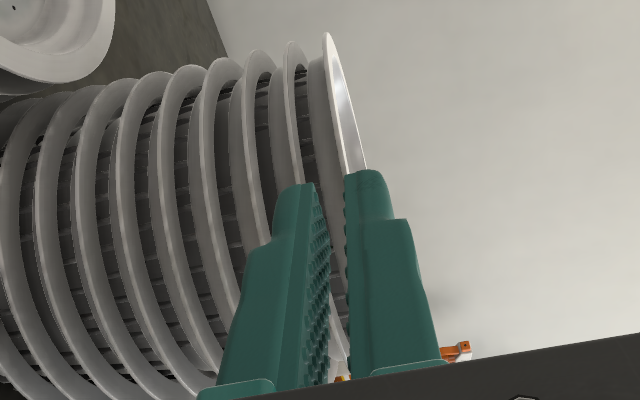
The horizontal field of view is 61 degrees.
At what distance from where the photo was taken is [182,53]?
1.936 feet

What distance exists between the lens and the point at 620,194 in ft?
3.260

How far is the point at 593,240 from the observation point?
1.064 m

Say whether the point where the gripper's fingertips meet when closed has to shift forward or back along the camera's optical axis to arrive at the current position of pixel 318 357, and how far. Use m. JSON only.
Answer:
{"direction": "back", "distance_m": 0.049}

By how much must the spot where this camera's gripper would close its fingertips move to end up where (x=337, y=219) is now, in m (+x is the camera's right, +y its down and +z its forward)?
(0.002, 0.005, 0.049)

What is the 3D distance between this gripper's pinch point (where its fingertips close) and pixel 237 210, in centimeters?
6.5

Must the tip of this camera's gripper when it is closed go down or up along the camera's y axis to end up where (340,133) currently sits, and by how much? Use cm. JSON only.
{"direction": "up", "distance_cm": 2.7}

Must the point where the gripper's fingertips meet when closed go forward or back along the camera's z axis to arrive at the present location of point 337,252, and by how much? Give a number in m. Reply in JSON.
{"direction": "forward", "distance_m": 0.051}

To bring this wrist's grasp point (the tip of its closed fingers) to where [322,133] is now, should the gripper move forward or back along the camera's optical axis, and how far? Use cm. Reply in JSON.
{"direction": "forward", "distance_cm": 5.5}

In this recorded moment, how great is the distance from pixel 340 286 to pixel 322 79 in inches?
3.35

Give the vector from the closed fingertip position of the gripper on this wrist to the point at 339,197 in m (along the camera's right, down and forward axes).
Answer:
(0.003, -0.003, 0.048)

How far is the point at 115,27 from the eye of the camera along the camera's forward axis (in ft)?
1.452

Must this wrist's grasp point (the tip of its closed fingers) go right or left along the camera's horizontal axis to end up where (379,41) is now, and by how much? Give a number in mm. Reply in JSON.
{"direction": "right", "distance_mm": 84}

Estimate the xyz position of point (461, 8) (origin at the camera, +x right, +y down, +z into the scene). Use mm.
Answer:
(204, -276, 776)

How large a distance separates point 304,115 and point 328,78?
2.0 centimetres

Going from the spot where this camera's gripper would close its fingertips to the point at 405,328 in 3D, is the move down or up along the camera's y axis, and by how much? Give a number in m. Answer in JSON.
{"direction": "down", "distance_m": 0.019}

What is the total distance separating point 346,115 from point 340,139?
0.135 meters

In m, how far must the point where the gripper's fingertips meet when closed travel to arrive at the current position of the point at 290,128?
0.057

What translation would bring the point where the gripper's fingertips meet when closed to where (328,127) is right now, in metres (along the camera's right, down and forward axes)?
(-0.001, -0.030, 0.055)

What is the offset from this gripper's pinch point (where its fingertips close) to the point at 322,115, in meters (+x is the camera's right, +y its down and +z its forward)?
(-0.004, -0.035, 0.059)
